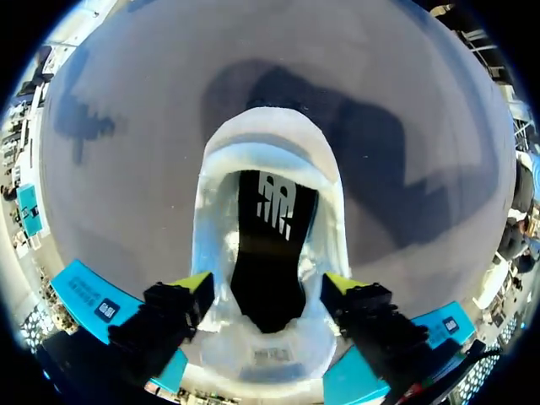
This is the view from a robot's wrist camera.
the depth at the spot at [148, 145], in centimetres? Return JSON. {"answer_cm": 16.6}
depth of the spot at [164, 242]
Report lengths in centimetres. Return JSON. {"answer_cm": 20.5}
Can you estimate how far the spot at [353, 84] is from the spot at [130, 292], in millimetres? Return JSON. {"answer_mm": 503}
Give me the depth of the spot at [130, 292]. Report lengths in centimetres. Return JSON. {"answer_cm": 26.1}
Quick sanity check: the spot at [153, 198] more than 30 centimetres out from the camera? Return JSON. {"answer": false}
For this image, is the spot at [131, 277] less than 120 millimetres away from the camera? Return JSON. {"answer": false}
